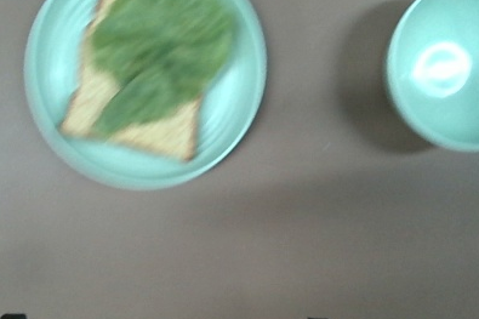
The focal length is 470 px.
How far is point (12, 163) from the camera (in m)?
0.432
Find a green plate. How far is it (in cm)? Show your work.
Pixel: (232, 101)
Opposite edges: (24, 67), (264, 67)
Size in pixels = 264 - 24 = 240 px
Real size ≈ 20.8 cm
Distance from the camera = focal length * real size / size in pixels = 470 * 20.8 / 240 = 40.7 cm
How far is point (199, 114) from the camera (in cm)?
41.4
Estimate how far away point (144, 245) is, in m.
0.434
